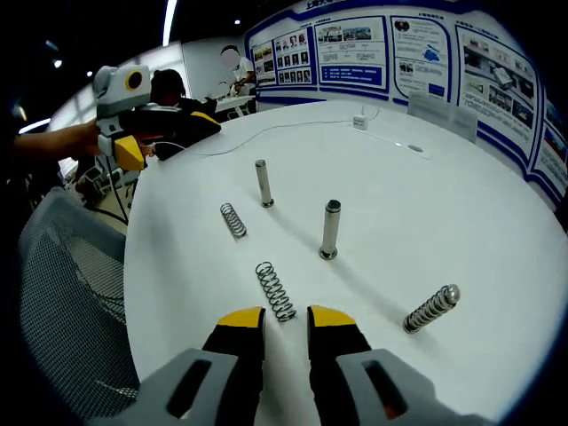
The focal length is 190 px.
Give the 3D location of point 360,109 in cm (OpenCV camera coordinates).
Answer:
(34.2, -51.5, 71.5)

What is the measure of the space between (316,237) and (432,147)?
463 mm

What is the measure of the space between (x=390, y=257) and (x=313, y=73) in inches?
123.15

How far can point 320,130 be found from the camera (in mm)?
451

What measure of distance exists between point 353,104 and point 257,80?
12.746 feet

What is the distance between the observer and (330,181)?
0.260 meters

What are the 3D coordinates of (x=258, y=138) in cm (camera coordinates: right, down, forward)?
(-7.3, -21.2, 44.6)

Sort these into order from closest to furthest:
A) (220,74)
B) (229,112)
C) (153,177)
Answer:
(153,177), (229,112), (220,74)

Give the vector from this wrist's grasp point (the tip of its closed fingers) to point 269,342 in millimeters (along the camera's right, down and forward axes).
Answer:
(-17, 27, -11)

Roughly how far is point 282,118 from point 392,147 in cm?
40.9

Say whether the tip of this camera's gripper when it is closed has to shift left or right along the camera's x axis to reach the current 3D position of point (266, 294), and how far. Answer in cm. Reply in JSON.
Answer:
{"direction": "left", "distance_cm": 2.1}

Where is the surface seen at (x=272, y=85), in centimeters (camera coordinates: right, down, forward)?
(-32.1, -283.6, 320.3)

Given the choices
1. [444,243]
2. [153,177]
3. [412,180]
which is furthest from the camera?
[153,177]

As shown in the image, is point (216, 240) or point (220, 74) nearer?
point (216, 240)

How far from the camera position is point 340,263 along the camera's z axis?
16.0cm

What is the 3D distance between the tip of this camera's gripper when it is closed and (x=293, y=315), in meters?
0.009

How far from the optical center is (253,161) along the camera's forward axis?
33.4cm

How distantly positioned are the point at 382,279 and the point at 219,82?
4.836 metres

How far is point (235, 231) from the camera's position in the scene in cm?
19.4

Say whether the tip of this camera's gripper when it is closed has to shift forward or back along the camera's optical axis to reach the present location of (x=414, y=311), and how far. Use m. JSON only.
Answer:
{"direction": "back", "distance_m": 0.022}

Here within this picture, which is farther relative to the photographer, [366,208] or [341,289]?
[366,208]

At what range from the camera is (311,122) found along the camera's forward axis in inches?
20.95

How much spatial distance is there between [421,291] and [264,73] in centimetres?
446.1

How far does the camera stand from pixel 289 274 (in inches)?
6.18

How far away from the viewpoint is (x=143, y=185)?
34.3 centimetres

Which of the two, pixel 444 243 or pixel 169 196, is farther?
pixel 169 196

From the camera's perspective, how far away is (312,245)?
0.178 m
